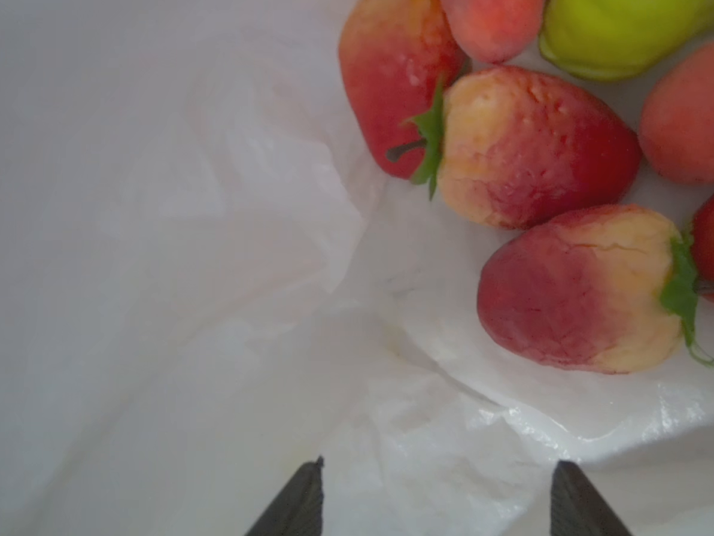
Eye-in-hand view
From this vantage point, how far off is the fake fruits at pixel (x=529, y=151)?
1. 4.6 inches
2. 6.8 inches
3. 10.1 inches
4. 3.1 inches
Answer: 1
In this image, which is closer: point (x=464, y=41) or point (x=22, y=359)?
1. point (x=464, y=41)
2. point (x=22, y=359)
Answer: 1
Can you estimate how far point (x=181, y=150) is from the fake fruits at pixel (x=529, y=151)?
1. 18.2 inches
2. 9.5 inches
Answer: 2
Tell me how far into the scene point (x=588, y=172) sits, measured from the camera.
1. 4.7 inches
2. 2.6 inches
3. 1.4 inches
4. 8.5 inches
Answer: 1
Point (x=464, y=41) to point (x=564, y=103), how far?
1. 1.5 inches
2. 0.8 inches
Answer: 1
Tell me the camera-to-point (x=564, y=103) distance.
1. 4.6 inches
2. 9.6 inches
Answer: 1
